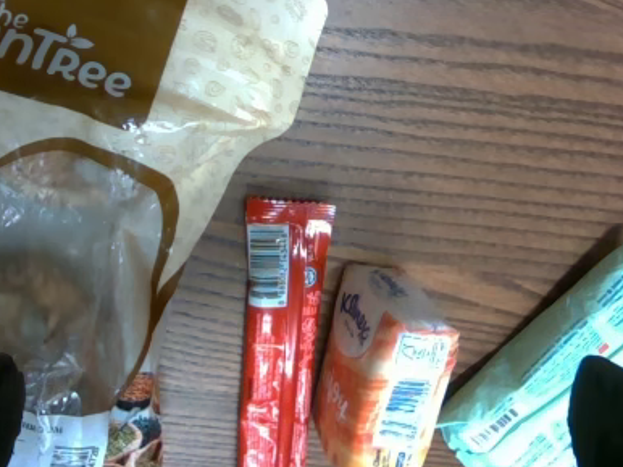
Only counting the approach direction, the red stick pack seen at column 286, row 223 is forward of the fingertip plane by 10 cm.
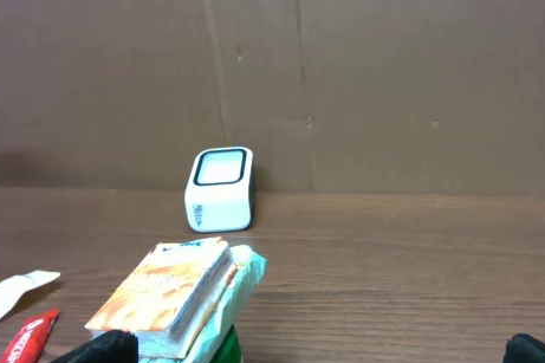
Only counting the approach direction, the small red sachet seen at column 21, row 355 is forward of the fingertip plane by 18 cm.
